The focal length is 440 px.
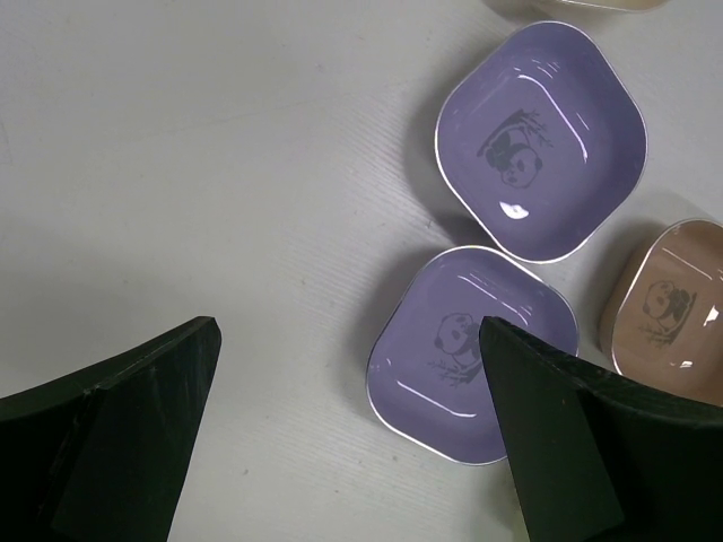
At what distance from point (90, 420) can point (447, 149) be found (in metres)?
0.285

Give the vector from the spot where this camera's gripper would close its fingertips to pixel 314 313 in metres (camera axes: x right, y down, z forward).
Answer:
(-0.030, 0.009, 0.167)

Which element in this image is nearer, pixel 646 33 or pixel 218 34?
pixel 218 34

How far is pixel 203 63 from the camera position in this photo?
0.926 feet

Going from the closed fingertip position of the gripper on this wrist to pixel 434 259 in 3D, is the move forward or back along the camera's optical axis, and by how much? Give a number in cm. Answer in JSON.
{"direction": "forward", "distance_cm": 14.4}

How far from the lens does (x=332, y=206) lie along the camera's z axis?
12.19 inches

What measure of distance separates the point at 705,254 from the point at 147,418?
43.1cm

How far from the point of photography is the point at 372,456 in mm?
339

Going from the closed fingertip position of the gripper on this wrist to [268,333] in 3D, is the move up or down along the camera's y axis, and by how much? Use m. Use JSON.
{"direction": "down", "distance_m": 0.023}

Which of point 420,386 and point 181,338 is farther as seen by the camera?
point 420,386

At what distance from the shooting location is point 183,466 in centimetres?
12.3

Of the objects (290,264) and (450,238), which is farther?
(450,238)

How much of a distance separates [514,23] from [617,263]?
205mm

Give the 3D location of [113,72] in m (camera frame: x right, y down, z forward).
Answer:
(-0.157, -0.128, 0.273)

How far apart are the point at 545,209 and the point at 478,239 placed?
0.058m

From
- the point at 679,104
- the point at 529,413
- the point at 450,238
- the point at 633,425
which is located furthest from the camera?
the point at 679,104

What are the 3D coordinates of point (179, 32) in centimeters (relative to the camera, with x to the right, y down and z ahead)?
(-11.8, -15.5, 27.7)

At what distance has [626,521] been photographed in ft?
0.236

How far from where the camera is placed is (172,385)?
11.5cm

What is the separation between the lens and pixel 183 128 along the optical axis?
0.284m

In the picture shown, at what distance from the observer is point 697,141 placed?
363 millimetres

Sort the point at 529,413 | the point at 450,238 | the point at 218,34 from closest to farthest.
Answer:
1. the point at 529,413
2. the point at 218,34
3. the point at 450,238

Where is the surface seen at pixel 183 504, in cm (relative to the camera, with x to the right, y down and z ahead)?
(-13.0, 16.3, 31.5)

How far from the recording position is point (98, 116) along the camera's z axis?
0.898 ft

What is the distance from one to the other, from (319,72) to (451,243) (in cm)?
15.1

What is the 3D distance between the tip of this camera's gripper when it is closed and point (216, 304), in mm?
180

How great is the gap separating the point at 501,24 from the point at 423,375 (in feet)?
0.870
